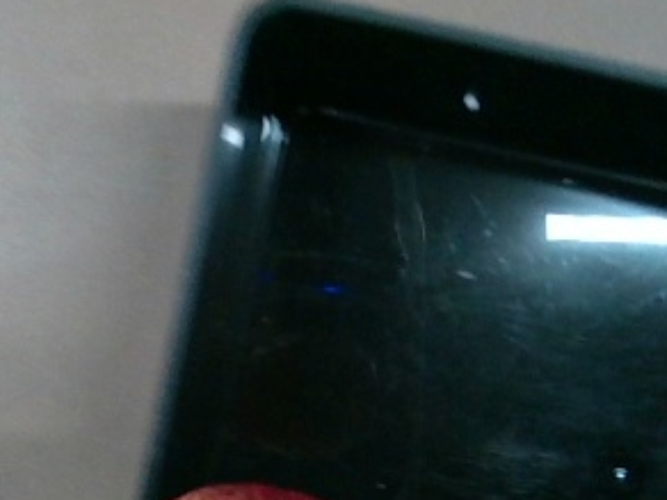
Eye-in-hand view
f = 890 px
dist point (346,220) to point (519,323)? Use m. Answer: 0.074 metres
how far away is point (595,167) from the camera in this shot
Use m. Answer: 0.326 metres
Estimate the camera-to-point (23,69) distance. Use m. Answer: 0.332 metres
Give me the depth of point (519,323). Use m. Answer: 0.326 metres
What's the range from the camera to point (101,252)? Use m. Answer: 0.330 metres
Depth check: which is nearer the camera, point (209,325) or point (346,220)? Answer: point (209,325)
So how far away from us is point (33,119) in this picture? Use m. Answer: 0.331 metres
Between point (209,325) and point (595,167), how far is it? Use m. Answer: 0.152 metres
